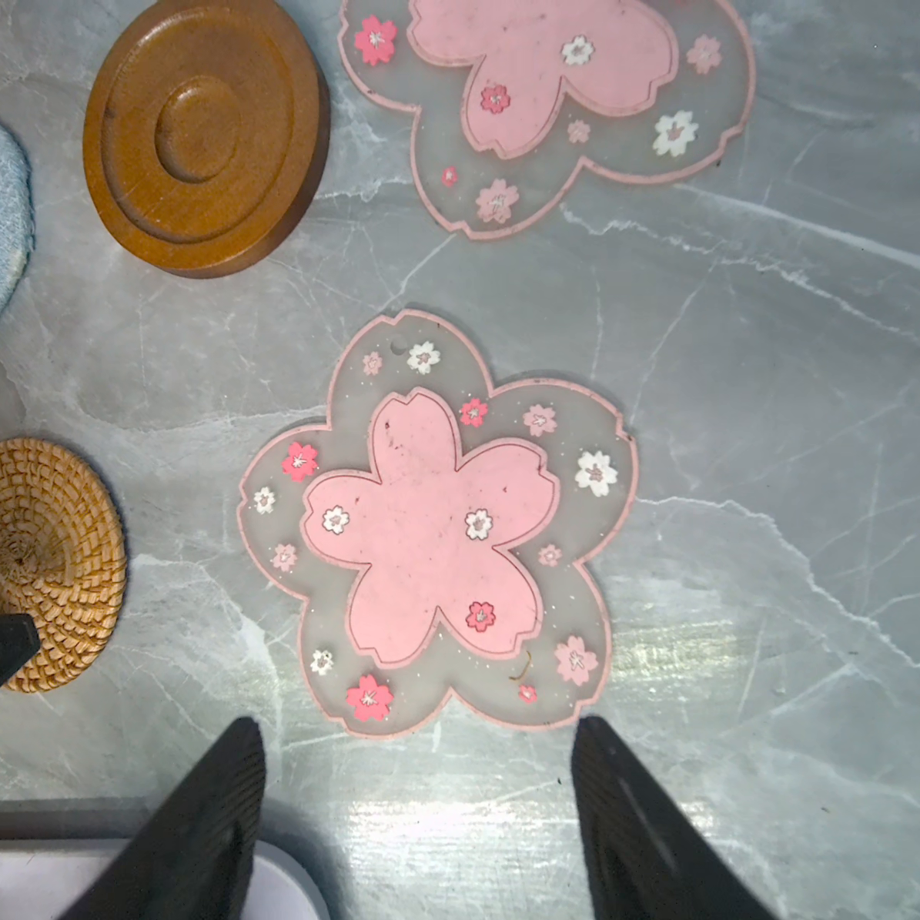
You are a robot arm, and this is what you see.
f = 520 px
To move the rattan coaster seen at (26, 533) toward the frame edge it is already nearest, should the wrist yaw left or right?
right

To set a cup down as far from the rattan coaster seen at (26, 533) as possible, which side of the image should it go on, left or right?
right

